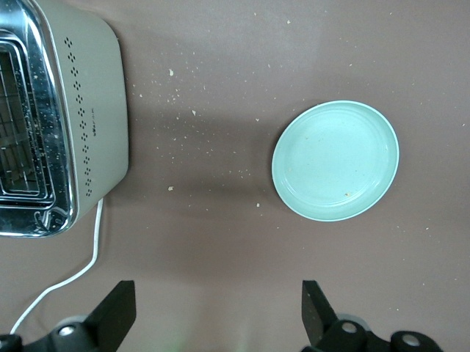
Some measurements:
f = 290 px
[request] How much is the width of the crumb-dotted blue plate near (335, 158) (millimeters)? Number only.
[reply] 202
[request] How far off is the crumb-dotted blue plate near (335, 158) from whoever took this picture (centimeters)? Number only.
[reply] 46.3
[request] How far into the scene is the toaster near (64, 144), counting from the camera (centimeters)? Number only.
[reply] 27.4
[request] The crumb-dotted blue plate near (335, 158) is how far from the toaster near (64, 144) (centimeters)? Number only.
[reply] 37.8
